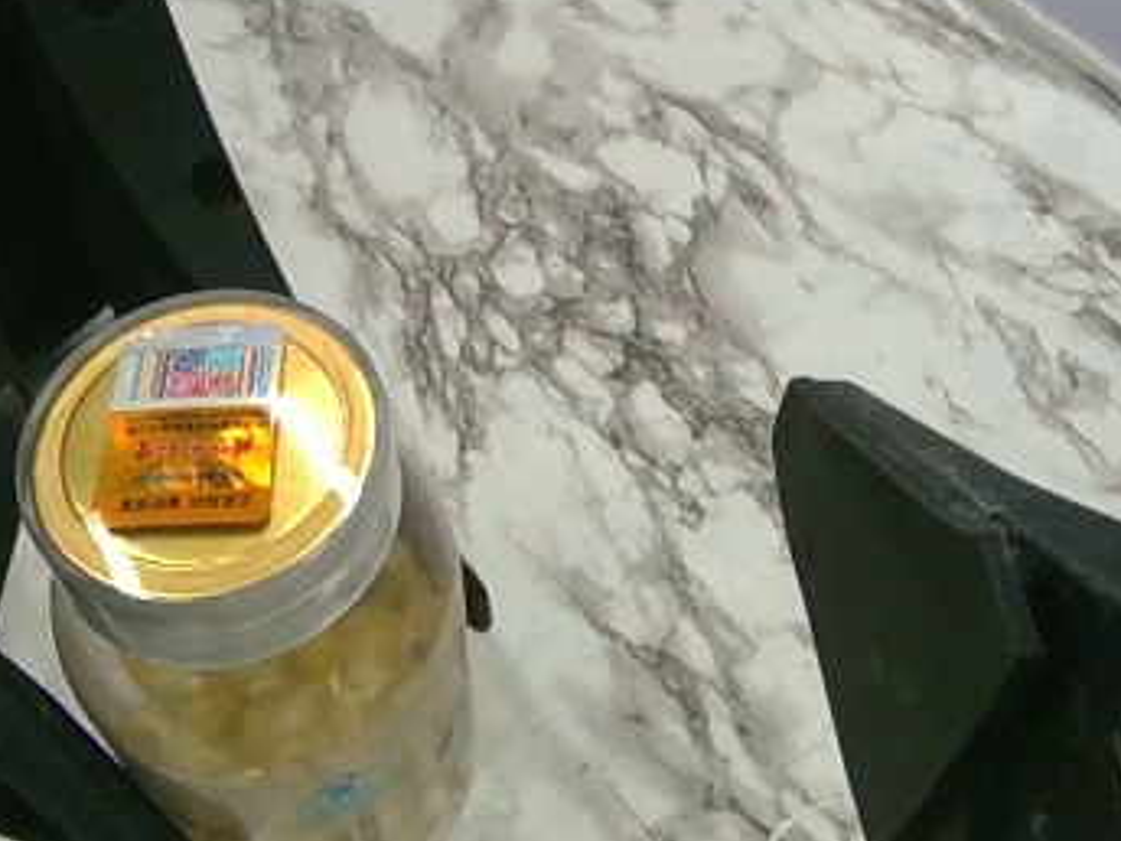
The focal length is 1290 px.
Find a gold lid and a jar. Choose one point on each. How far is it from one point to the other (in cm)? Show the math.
Gold lid: at (327, 402), depth ≈ 13.6 cm
Jar: at (262, 617), depth ≈ 12.7 cm
Offset in the image plane ≈ 2.1 cm
Depth offset = 13.6 - 12.7 = 0.9 cm
Total distance = sqrt(offset in the image plane^2 + depth offset^2) = sqrt(2.1^2 + 0.9^2) = 2.3 cm
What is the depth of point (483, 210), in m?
0.584
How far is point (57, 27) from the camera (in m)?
0.168
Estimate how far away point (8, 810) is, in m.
0.175
